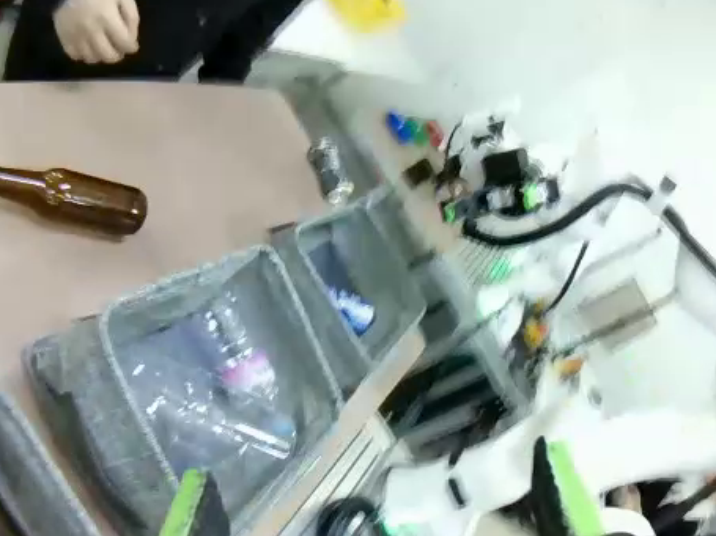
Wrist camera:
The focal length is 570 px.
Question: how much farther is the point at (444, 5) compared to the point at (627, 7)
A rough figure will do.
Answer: 0.5 m.

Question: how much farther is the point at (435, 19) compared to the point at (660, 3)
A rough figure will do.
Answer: 0.6 m.

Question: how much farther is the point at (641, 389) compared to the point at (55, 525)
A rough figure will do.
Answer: 2.9 m.

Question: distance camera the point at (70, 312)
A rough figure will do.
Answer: 0.5 m.

